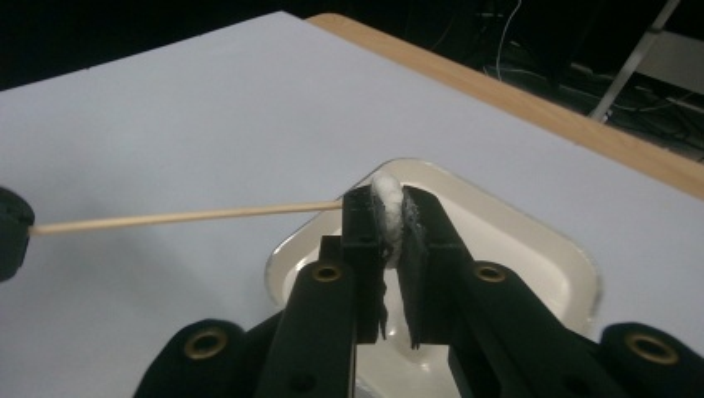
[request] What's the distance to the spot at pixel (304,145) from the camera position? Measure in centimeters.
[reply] about 29.5 cm
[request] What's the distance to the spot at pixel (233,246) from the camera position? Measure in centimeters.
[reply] about 22.2 cm
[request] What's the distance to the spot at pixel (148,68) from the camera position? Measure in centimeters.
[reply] about 36.2 cm
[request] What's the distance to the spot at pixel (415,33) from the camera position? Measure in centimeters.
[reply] about 138.5 cm
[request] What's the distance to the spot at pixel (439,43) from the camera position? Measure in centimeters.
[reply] about 141.5 cm
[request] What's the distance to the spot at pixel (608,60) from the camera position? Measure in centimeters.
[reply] about 144.1 cm
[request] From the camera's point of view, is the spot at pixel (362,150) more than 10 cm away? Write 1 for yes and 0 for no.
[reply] 1
